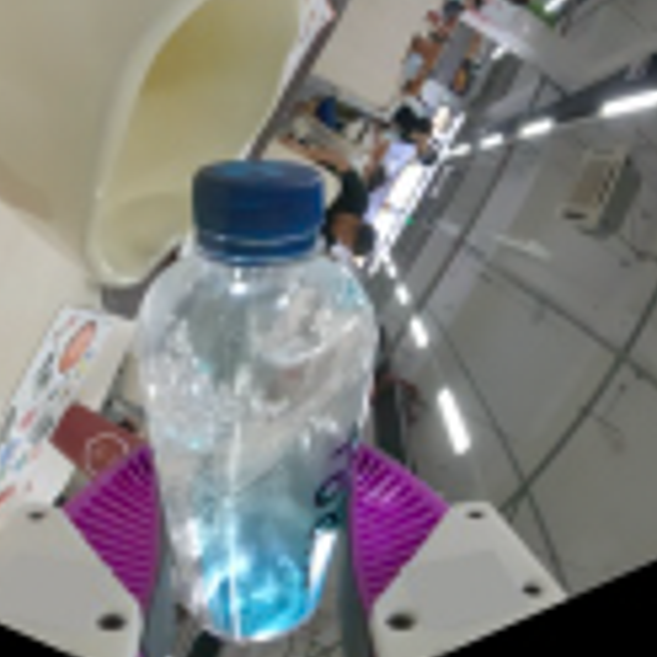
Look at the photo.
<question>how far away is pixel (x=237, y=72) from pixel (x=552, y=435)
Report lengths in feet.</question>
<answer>~14.1ft</answer>
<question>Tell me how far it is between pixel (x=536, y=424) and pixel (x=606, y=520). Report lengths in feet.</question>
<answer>Straight line: 4.8ft.</answer>
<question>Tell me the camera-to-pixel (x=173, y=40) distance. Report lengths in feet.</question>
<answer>Maybe 0.4ft.</answer>
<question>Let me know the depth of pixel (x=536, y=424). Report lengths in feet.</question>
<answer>Roughly 13.2ft from the viewpoint.</answer>
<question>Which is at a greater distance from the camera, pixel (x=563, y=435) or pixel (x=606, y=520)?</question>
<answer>My answer is pixel (x=563, y=435).</answer>
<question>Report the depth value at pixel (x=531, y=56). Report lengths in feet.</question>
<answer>18.1ft, roughly.</answer>
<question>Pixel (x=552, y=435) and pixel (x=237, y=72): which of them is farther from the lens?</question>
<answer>Pixel (x=552, y=435) is the farther one.</answer>
